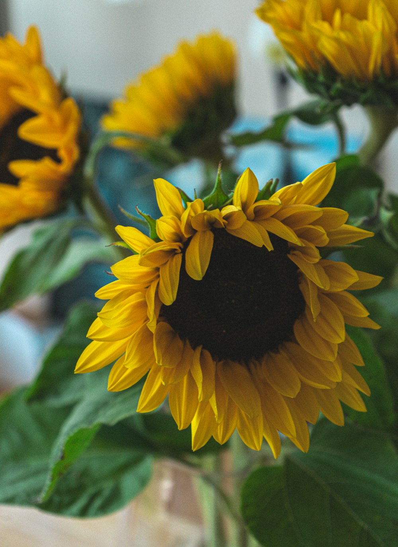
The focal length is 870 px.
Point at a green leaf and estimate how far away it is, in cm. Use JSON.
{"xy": [87, 423], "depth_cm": 42.7}
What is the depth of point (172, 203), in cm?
37.3
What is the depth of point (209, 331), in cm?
41.0
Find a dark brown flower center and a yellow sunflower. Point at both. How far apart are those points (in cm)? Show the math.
Dark brown flower center: at (238, 300), depth ≈ 40.7 cm
Yellow sunflower: at (237, 314), depth ≈ 41.0 cm
Difference across the image ≈ 0.7 cm
Depth difference = 41.0 − 40.7 = 0.3 cm
Distance = √(difference across the image² + depth difference²) = √(0.7² + 0.3²) = 0.8 cm
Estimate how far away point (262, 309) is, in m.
0.41
